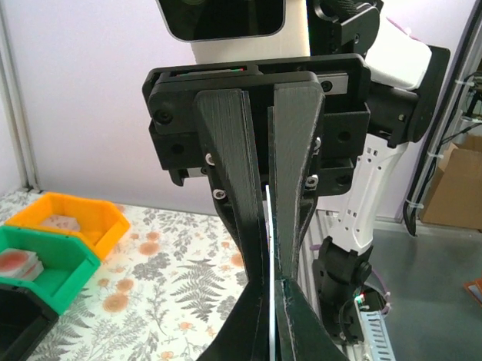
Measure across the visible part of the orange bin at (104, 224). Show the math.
True span ≈ 18.6 cm
Edge pixels: (32, 203), (120, 236)
Span in pixels = √((120 - 32)² + (236 - 203)²) = 94 px
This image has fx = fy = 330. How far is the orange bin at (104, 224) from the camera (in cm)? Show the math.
Distance = focal length · true span / span in pixels = 330 · 18.6 / 94 = 65.3 cm
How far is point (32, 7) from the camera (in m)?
0.693
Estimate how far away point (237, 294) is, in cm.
63.1
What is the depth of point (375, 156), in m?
0.486
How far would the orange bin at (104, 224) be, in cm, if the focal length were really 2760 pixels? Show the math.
Distance = focal length · true span / span in pixels = 2760 · 18.6 / 94 = 546.1 cm
